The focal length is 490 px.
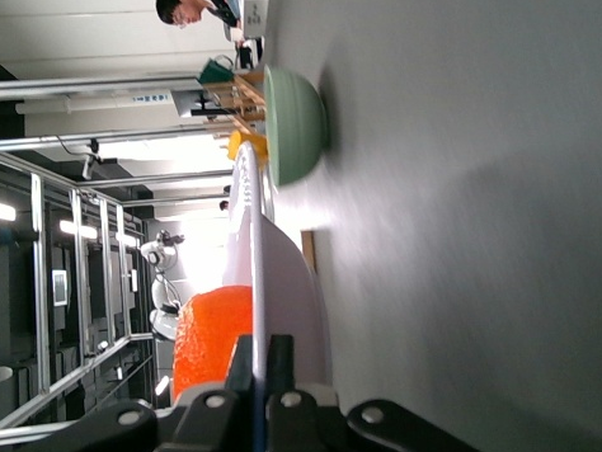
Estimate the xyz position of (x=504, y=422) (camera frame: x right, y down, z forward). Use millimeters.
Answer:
(80, 77, 199)

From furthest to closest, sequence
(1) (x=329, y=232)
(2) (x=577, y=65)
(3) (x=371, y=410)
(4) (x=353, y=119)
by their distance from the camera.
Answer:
(1) (x=329, y=232) > (4) (x=353, y=119) > (2) (x=577, y=65) > (3) (x=371, y=410)

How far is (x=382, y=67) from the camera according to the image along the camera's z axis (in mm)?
304

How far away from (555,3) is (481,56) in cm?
4.5

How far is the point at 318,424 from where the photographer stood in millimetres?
113

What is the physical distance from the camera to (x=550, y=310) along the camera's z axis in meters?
0.161

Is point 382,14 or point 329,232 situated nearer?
point 382,14

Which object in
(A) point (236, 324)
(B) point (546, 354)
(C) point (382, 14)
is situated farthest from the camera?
(C) point (382, 14)

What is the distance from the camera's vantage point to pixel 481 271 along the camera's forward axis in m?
0.204

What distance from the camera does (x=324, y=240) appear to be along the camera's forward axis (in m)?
0.578

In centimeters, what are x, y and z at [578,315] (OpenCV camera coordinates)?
(8.2, 2.6, 14.8)

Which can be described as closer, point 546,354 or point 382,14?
point 546,354

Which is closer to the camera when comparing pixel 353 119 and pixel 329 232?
pixel 353 119

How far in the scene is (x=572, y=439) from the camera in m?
0.157

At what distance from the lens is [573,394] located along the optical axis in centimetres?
15.4

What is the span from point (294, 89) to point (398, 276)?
23.8 centimetres

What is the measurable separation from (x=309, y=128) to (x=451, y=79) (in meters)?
0.269

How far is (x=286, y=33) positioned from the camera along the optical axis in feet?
2.511

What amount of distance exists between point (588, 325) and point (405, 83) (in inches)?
6.55

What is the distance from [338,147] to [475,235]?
266mm

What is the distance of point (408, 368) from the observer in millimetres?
313

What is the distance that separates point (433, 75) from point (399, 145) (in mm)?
62

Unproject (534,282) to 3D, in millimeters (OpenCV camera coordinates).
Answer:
(79, 19, 168)
